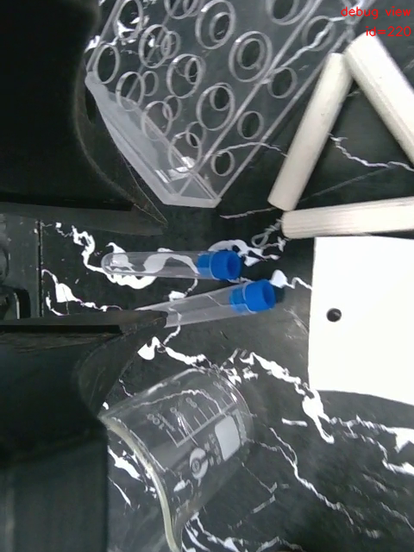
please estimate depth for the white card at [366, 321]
5 inches.
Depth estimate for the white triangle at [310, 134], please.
5 inches.
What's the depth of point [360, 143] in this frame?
5 inches.
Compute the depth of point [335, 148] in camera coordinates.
6 inches.
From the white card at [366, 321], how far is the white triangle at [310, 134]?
3 inches.
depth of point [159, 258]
8 inches.
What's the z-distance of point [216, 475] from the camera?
6 inches.
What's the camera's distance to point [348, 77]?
5 inches.
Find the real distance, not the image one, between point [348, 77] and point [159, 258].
5 inches.
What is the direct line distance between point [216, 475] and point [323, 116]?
6 inches.
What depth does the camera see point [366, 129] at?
5 inches.
